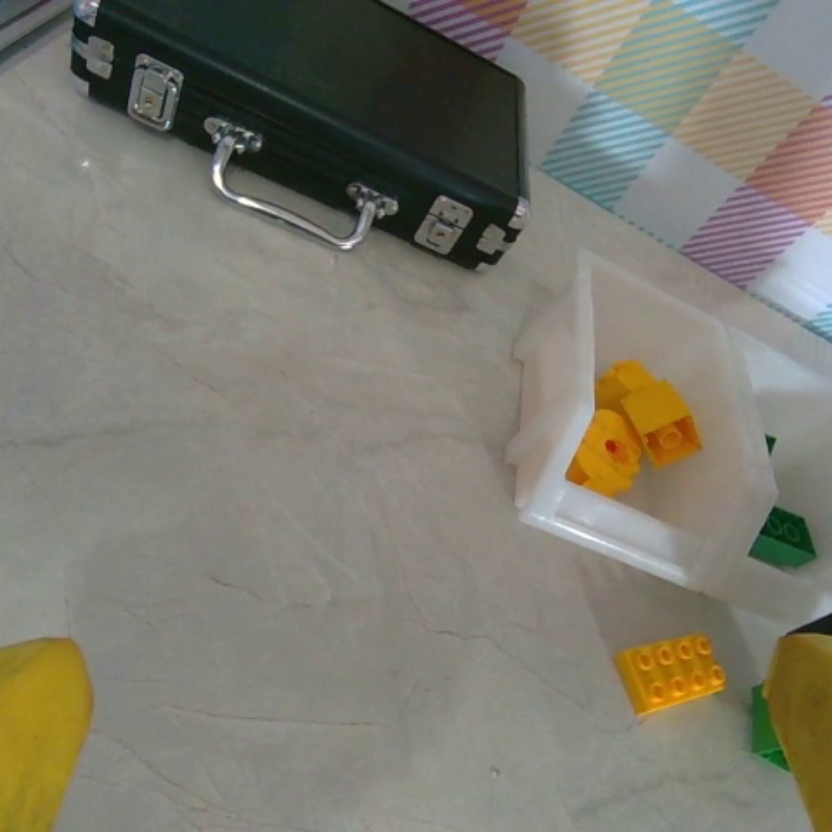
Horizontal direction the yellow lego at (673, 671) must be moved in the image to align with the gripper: left.
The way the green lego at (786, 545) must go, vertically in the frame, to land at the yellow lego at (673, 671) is down.
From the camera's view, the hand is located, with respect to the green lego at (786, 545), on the left.
